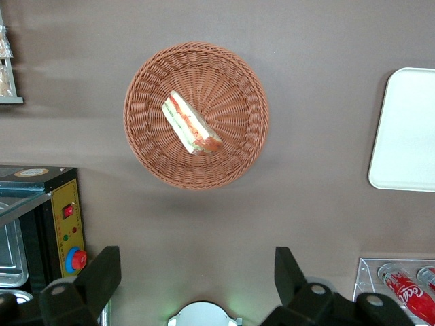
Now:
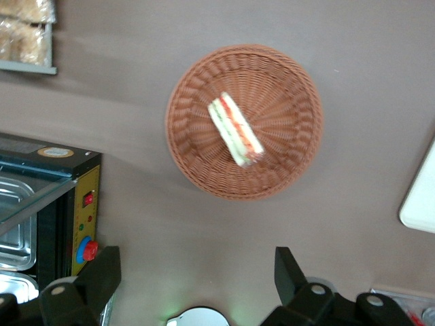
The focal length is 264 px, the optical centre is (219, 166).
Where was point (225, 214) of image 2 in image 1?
[201, 206]
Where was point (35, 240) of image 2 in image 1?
[24, 255]
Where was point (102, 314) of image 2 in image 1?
[104, 321]
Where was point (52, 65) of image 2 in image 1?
[18, 95]
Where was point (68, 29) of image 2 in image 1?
[26, 61]
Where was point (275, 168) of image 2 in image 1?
[236, 153]
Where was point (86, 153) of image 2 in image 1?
[61, 169]
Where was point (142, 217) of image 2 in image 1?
[125, 222]
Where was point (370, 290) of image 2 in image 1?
[358, 260]
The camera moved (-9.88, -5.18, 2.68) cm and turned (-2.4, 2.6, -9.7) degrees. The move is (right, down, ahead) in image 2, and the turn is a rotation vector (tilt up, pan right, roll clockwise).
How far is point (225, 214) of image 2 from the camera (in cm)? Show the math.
Match in image 1: (201, 206)
Lens distortion: small
With the camera's turn undone = (201, 206) rotated by (2.4, -2.6, 9.7) degrees = (184, 190)
Disparity in x = 184 - 225 = -41 px
Pixels from centre = 184 - 219 = -35 px
Depth = (focal length × move right - pixels from centre × move ahead) / disparity = (264 × (-9.88) - (-35) × 2.68) / (-41) = (-2608.32 - (-93.8)) / (-41) = -2514.52 / (-41) = 61.3 cm
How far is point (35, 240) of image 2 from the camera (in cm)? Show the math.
Match in image 1: (24, 255)
Lens distortion: small
With the camera's turn undone = (24, 255) rotated by (2.4, -2.6, 9.7) degrees = (-5, 210)
Disparity in x = -5 - 35 = -40 px
Pixels from centre = -5 - 219 = -224 px
Depth = (focal length × move right - pixels from centre × move ahead) / disparity = (264 × (-9.88) - (-224) × 2.68) / (-40) = (-2608.32 - (-600.32)) / (-40) = -2008 / (-40) = 50.2 cm
